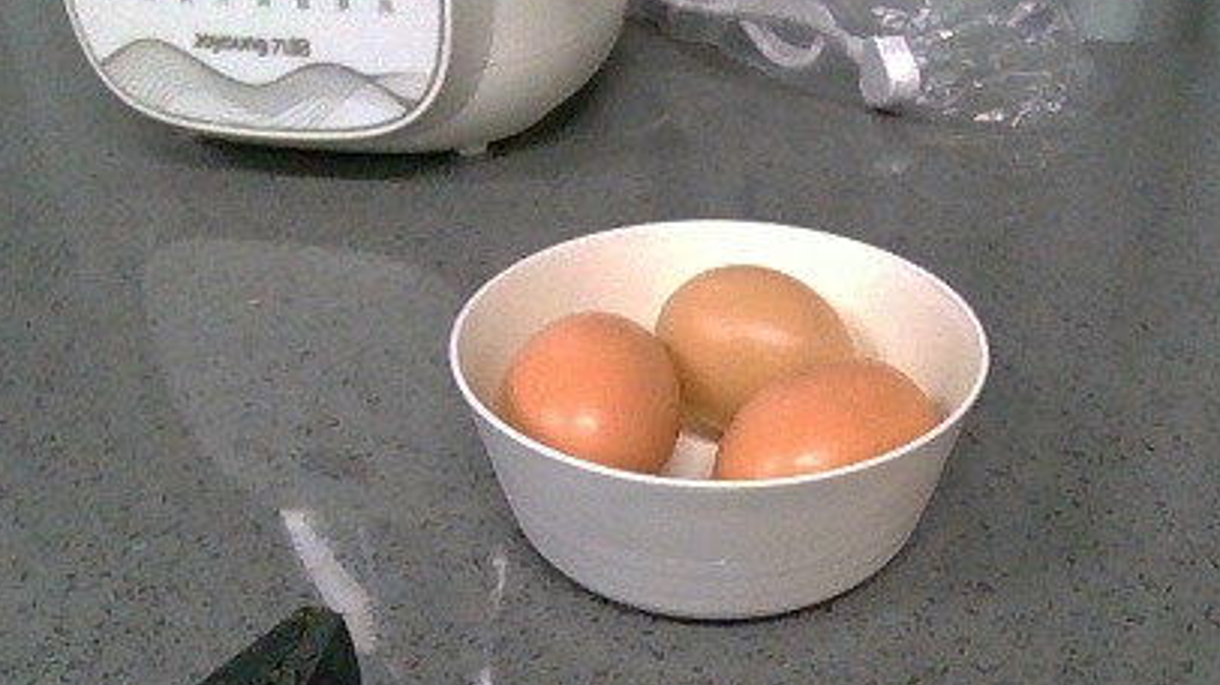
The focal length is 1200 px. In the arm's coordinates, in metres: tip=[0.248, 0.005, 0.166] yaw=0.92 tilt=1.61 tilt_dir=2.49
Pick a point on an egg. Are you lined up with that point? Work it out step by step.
Egg: pixel (590, 392)
Spot straight below the gripper: below the image
Error right in the image ≈ -0.038 m
Error up in the image ≈ 0.155 m
Image right, in the arm's axes = (cos(yaw), sin(yaw)) = (cos(0.92), sin(0.92)) = (0.606, 0.796)
Image up, in the arm's axes = (-sin(yaw), cos(yaw)) = (-0.796, 0.606)
Move = error right × image right + error up × image up = -0.038 × (0.606, 0.796) + 0.155 × (-0.796, 0.606) = (-0.146, 0.064) m
Goal = tip + move = (0.248, 0.005) + (-0.146, 0.064) = (0.102, 0.069) m
Length of the move = √((-0.146)² + 0.064²) = 0.159 m
Lined up (within 0.02 m)? 0.159 ≥ 0.02, so no
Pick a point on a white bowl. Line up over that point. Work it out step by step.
White bowl: pixel (692, 545)
Spot straight below the gripper: below the image
Error right in the image ≈ -0.015 m
Error up in the image ≈ 0.114 m
Image right, in the arm's axes = (cos(yaw), sin(yaw)) = (cos(0.92), sin(0.92)) = (0.606, 0.796)
Image up, in the arm's axes = (-sin(yaw), cos(yaw)) = (-0.796, 0.606)
Move = error right × image right + error up × image up = -0.015 × (0.606, 0.796) + 0.114 × (-0.796, 0.606) = (-0.100, 0.057) m
Goal = tip + move = (0.248, 0.005) + (-0.100, 0.057) = (0.148, 0.062) m
Length of the move = √((-0.100)² + 0.057²) = 0.115 m
Lined up to begin with (within 0.02 m)? 0.115 ≥ 0.02, so no
